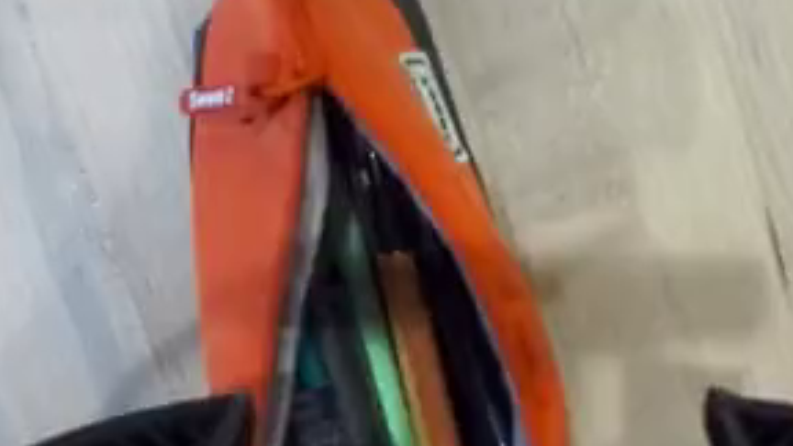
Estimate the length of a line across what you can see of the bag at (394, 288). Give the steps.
Actual size ≈ 9.5 cm
Edge pixels: (201, 325), (517, 266)
Apparent size = √((517 - 201)² + (325 - 266)²) = 321 px
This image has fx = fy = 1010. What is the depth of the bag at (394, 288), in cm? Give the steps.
Distance = focal length × actual size / apparent size = 1010 × 9.5 / 321 = 29.9 cm
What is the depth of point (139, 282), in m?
0.358
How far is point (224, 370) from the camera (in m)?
0.286
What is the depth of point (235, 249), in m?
0.285
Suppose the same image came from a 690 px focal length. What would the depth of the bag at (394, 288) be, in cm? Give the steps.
Distance = focal length × actual size / apparent size = 690 × 9.5 / 321 = 20.4 cm
